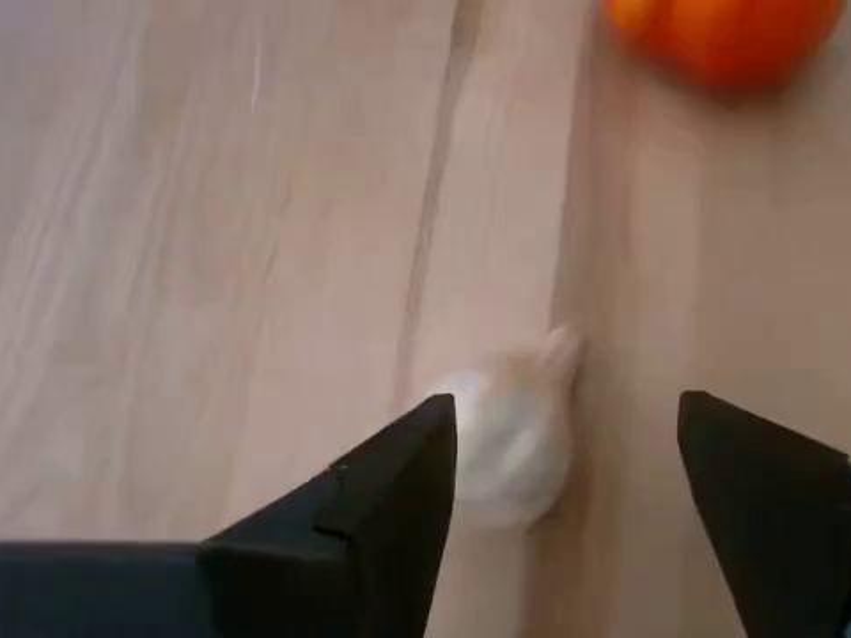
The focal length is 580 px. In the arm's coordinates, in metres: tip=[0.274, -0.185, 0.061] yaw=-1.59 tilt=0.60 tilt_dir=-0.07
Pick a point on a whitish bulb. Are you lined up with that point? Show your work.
Whitish bulb: pixel (513, 431)
Going straight down, the gripper lands at: (550, 434)
Offset right in the image ≈ -0.009 m
Offset up in the image ≈ 0.000 m
Image right, in the arm's axes = (cos(yaw), sin(yaw)) = (cos(-1.59), sin(-1.59)) = (-0.019, -1.000)
Image up, in the arm's axes = (-sin(yaw), cos(yaw)) = (1.000, -0.019)
Move = offset right × image right + offset up × image up = -0.009 × (-0.019, -1.000) + 0.000 × (1.000, -0.019) = (0.000, 0.009) m
Goal = tip + move = (0.274, -0.185) + (0.000, 0.009) = (0.274, -0.176) m
Distance to move = √(0.000² + 0.009²) = 0.009 m
Lined up (within 0.02 m)? 0.009 < 0.02, so yes
